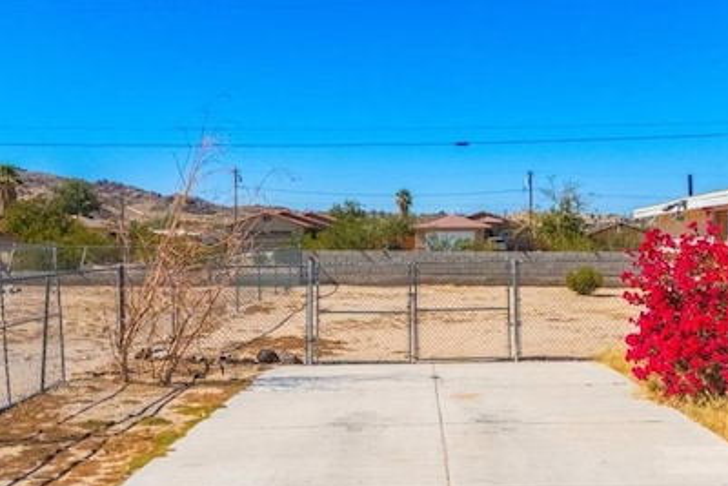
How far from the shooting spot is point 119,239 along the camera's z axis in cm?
1315

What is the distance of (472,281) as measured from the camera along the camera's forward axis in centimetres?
3672

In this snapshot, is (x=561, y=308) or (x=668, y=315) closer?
(x=668, y=315)

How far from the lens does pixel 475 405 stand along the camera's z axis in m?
9.76

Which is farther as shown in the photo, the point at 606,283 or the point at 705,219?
the point at 606,283

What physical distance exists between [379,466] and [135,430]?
10.1ft

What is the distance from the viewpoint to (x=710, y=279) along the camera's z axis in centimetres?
964

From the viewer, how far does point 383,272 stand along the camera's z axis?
119ft

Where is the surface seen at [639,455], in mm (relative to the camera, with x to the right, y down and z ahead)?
(2373, 1836, 7212)

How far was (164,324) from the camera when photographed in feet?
43.4

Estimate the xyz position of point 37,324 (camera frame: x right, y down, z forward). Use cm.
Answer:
(-777, 197, 2125)

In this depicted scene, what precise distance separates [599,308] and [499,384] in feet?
51.3

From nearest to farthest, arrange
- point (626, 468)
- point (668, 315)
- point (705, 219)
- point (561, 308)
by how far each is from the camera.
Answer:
point (626, 468) → point (668, 315) → point (705, 219) → point (561, 308)

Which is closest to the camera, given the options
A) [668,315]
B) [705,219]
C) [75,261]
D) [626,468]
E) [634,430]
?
[626,468]

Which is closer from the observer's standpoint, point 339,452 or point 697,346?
point 339,452

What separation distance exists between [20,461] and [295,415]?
2.81 metres

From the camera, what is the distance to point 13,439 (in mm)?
8566

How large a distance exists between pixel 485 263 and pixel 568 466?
93.9 feet

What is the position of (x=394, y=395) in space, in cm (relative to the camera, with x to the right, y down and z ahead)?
(37, 188, 1052)

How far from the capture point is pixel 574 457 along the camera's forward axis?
7212 millimetres

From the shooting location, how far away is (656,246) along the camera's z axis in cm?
1026

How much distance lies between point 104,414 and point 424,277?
2794 cm

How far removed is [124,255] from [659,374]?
7.75m
